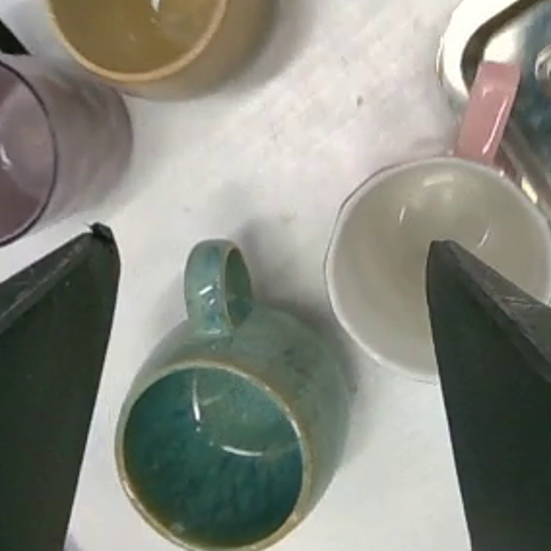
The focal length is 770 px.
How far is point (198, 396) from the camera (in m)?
0.410
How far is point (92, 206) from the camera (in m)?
0.424
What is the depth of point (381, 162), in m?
0.386
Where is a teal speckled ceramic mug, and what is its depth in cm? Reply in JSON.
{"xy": [233, 418], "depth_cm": 41.0}
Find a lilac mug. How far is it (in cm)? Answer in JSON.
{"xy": [0, 142], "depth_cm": 42.7}
